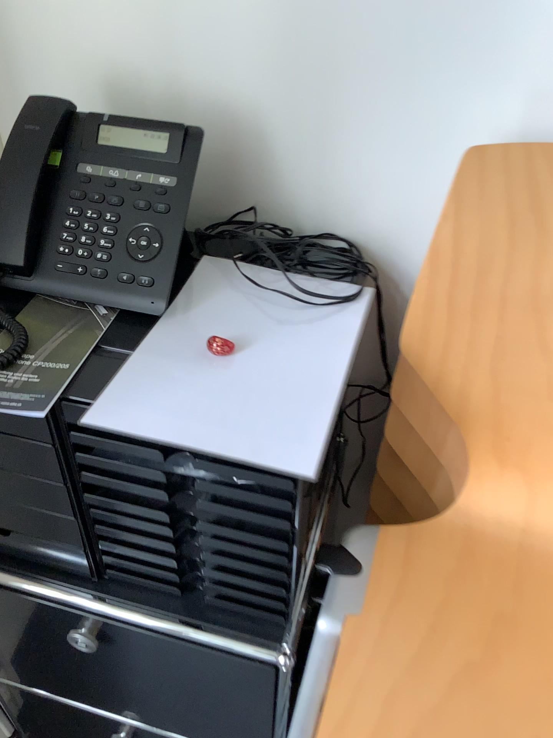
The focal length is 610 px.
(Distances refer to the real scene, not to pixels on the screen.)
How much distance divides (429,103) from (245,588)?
0.58m

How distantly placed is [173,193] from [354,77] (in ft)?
0.76

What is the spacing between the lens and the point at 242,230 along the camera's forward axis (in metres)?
0.76

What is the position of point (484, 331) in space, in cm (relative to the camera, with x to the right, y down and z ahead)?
(22, -3, 66)

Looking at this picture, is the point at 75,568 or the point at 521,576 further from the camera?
the point at 75,568

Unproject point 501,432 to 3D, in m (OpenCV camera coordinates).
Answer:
(0.26, 0.08, 0.71)

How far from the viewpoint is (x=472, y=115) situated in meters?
0.64

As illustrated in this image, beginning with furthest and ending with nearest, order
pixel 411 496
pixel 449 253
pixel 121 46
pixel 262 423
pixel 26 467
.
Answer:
pixel 411 496 > pixel 121 46 > pixel 26 467 > pixel 449 253 > pixel 262 423

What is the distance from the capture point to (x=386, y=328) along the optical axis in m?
0.84

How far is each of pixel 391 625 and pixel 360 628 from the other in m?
0.04

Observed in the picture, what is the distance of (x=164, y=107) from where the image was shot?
0.77 m

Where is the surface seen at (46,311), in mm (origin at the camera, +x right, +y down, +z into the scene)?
(-249, -54, 664)

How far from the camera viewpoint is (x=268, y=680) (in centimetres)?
73

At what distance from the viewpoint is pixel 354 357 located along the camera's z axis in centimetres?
85

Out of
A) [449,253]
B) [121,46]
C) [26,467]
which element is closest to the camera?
[449,253]

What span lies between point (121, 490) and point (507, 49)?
0.60 meters

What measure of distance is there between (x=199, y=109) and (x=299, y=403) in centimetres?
42

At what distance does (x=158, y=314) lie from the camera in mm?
658

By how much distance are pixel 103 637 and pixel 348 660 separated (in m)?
0.37

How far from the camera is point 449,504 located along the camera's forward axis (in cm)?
81

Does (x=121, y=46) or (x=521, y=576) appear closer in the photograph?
(x=521, y=576)

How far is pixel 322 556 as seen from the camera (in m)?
0.70

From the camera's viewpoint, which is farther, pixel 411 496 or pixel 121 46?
pixel 411 496
